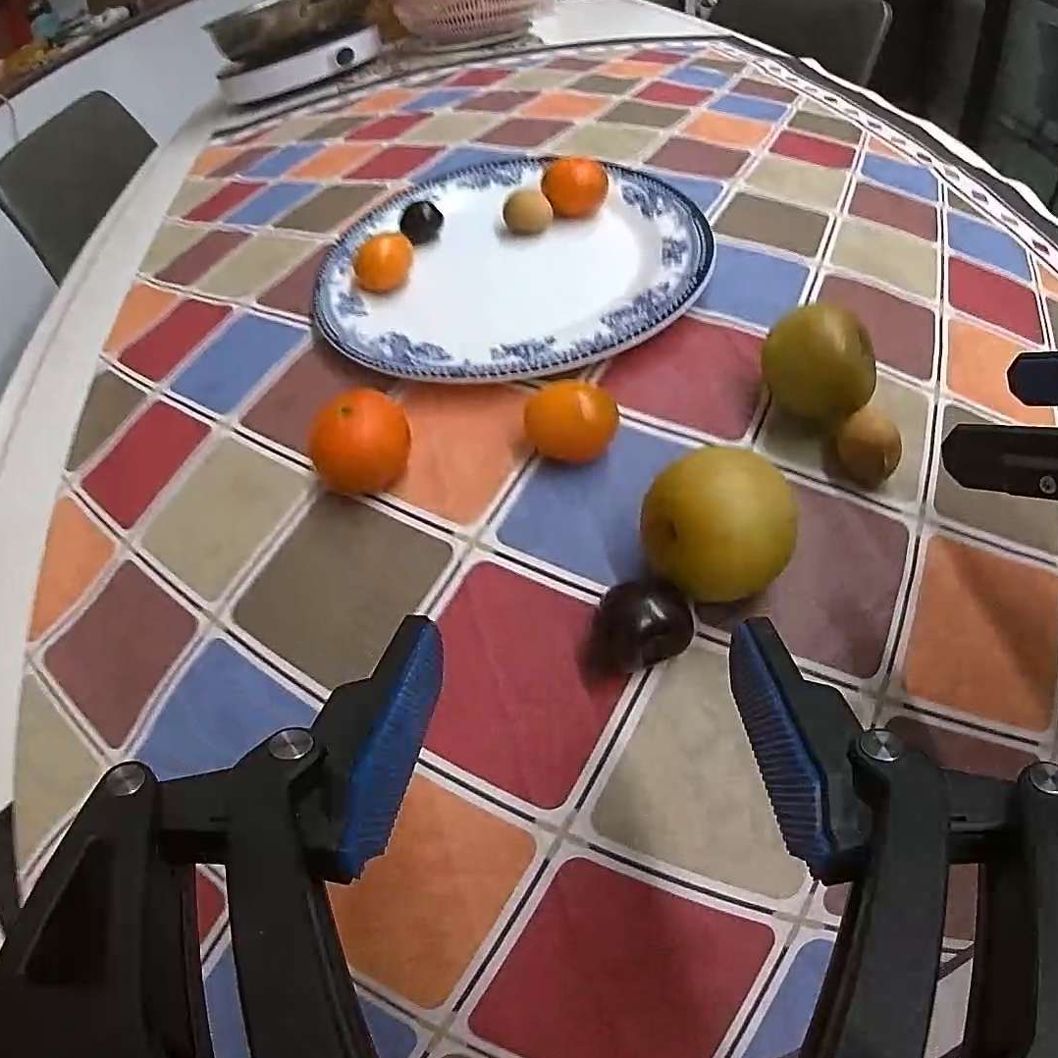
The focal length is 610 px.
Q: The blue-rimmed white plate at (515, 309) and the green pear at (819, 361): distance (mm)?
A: Around 148mm.
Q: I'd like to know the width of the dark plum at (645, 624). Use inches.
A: Approximately 1.2in.
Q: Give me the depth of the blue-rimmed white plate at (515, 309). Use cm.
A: It's about 28.5cm away.
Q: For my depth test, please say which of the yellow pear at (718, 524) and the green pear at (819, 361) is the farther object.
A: My answer is the green pear.
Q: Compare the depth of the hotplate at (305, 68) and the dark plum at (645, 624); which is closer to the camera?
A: The dark plum.
